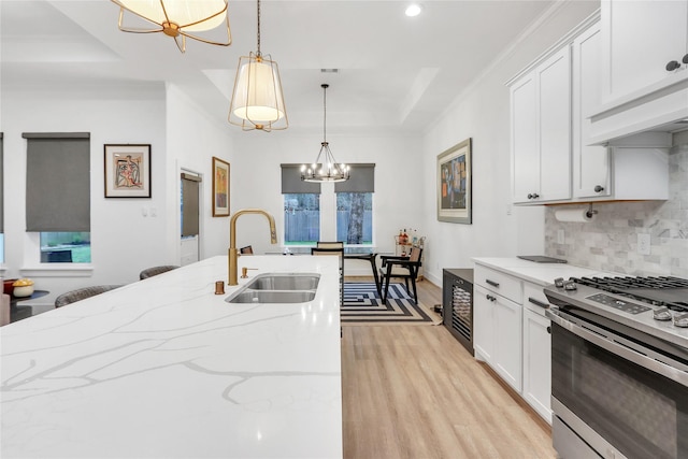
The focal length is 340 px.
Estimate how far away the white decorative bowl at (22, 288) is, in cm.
320.6
